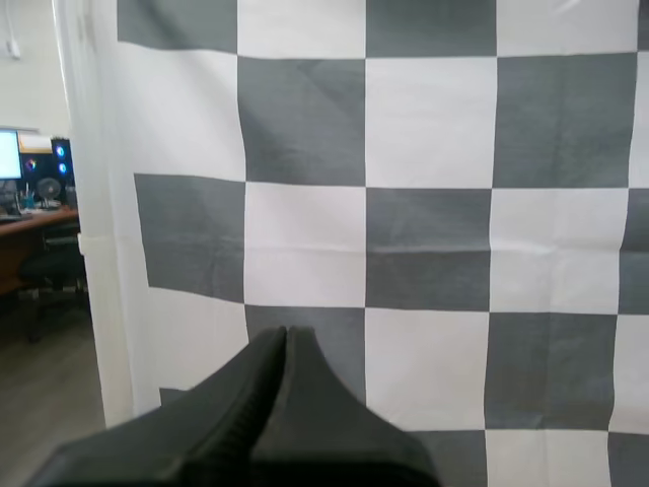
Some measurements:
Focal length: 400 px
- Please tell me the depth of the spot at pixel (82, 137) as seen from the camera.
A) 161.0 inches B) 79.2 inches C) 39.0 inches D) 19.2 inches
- D
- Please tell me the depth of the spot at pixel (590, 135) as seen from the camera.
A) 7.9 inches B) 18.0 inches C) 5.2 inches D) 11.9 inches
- B
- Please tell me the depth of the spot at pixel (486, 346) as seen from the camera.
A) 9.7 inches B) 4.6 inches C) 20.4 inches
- C
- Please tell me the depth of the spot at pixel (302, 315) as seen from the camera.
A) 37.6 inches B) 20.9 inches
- B
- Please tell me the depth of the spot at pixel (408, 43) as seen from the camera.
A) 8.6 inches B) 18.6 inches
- B
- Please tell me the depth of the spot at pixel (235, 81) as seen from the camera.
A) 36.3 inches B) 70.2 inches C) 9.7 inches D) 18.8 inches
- D
